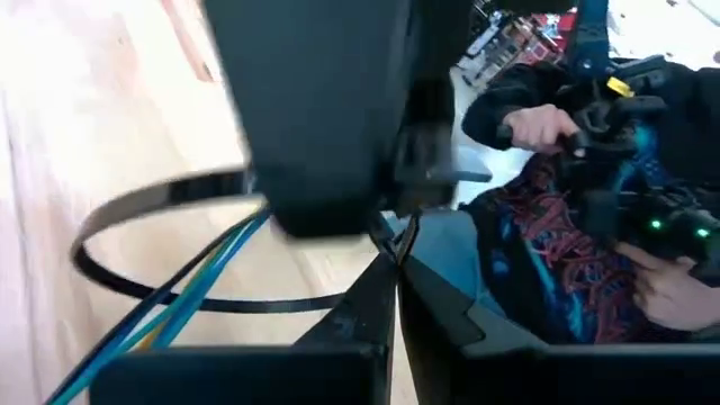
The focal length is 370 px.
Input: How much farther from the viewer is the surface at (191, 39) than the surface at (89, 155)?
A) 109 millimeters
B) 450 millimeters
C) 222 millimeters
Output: A
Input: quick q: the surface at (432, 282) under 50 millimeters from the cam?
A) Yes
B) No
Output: B
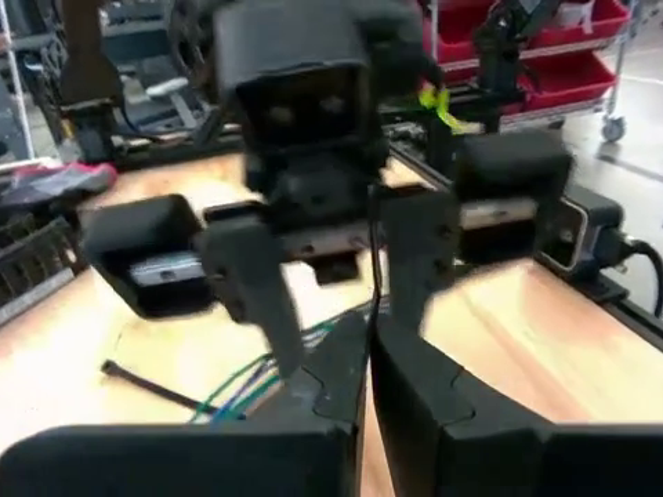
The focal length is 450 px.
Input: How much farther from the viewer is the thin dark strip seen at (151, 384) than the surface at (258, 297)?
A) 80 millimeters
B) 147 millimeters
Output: A
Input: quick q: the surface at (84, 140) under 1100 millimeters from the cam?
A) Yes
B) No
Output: A
